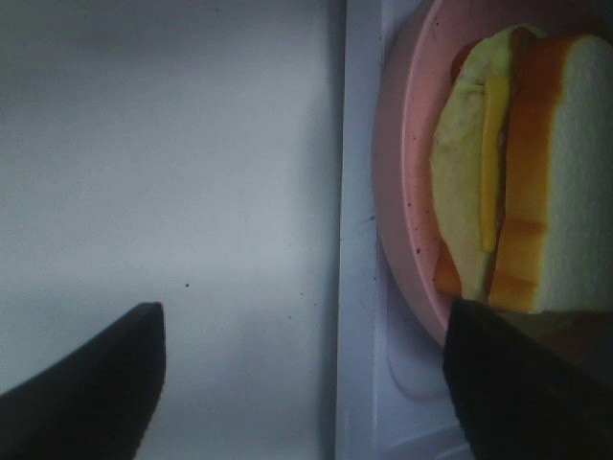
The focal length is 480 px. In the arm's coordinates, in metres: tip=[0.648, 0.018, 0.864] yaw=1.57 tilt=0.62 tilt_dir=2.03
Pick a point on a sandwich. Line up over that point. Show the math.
Sandwich: at (536, 163)
Where the gripper would land: (165, 258)
Gap right in the picture ≈ 0.148 m
Gap up in the picture ≈ 0.043 m
Picture right, in the arm's axes = (cos(yaw), sin(yaw)) = (cos(1.57), sin(1.57)) = (0.001, 1.000)
Picture up, in the arm's axes = (-sin(yaw), cos(yaw)) = (-1.000, 0.001)
Move = gap right × picture right + gap up × picture up = 0.148 × (0.001, 1.000) + 0.043 × (-1.000, 0.001) = (-0.043, 0.148) m
Goal = tip + move = (0.648, 0.018) + (-0.043, 0.148) = (0.605, 0.166) m
Length of the move = √((-0.043)² + 0.148²) = 0.154 m
Lined up to begin with (within 0.02 m)? 0.154 ≥ 0.02, so no
